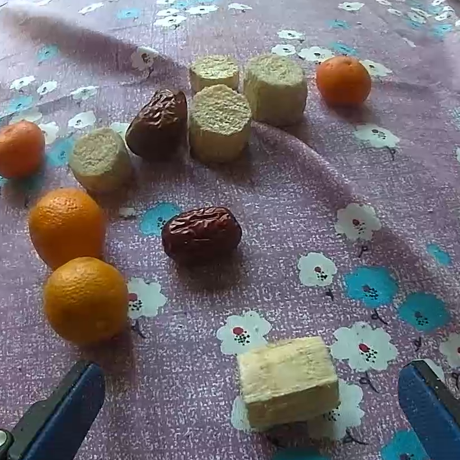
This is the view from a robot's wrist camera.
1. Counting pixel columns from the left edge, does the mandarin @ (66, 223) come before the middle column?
Yes.
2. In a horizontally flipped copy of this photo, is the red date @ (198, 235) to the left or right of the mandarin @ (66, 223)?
Left.
